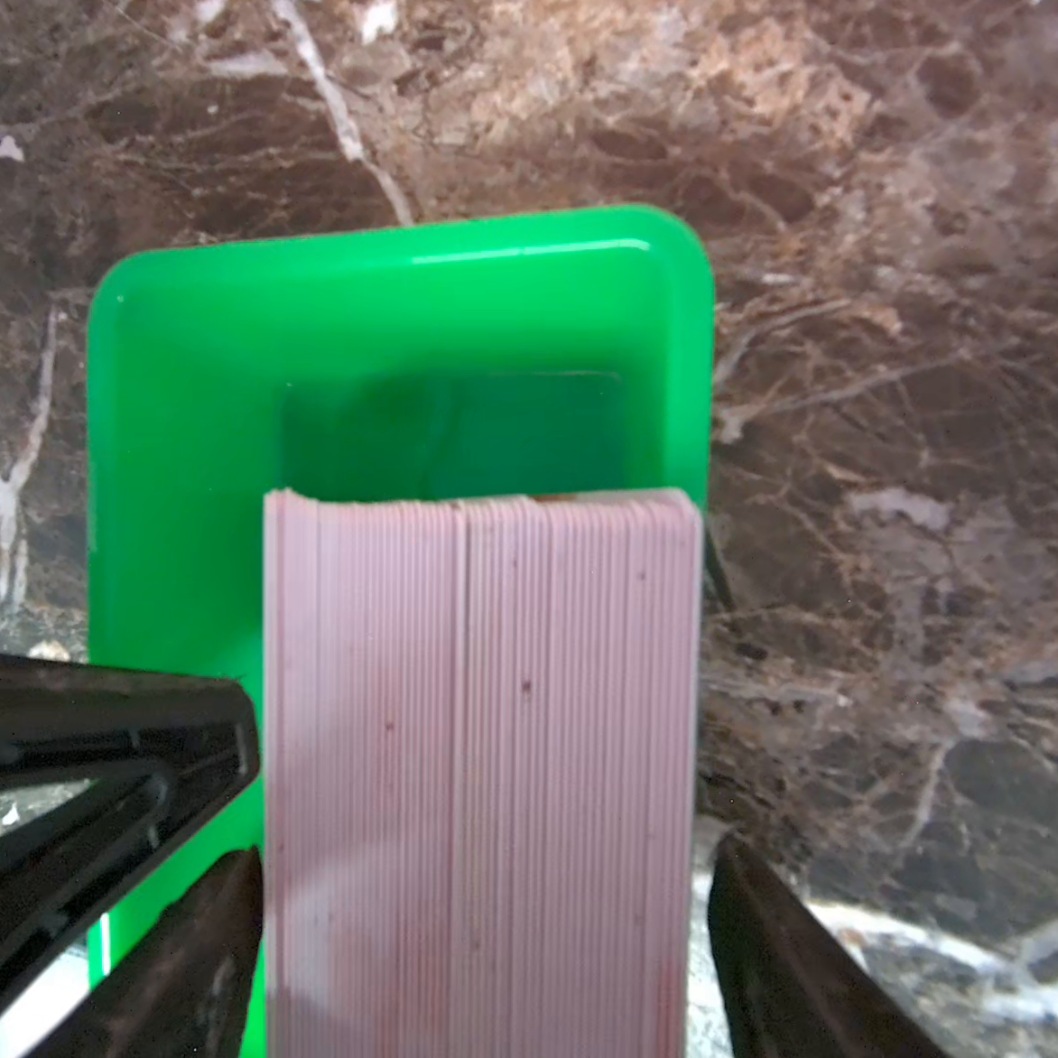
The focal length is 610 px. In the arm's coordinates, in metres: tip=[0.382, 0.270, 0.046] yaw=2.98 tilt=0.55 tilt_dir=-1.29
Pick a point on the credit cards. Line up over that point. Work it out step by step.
Credit cards: at (480, 772)
Spot straight below the gripper: (483, 879)
Gap right in the picture ≈ 0.004 m
Gap up in the picture ≈ 0.023 m
Picture right, in the arm's axes = (cos(yaw), sin(yaw)) = (cos(2.98), sin(2.98)) = (-0.987, 0.161)
Picture up, in the arm's axes = (-sin(yaw), cos(yaw)) = (-0.161, -0.987)
Move = gap right * picture right + gap up * picture up = 0.004 * (-0.987, 0.161) + 0.023 * (-0.161, -0.987) = (-0.008, -0.022) m
Target = tip + move = (0.382, 0.270) + (-0.008, -0.022) = (0.374, 0.248) m
Distance to move = sqrt((-0.008)^2 + (-0.022)^2) = 0.023 m
Lined up before moving (within 0.02 m)? 0.023 >= 0.02, so no
